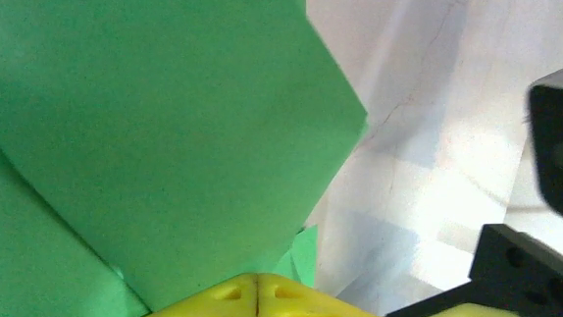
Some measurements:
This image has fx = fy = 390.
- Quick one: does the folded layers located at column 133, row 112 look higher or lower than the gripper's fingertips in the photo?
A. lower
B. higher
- B. higher
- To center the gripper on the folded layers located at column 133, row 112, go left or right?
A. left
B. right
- A. left
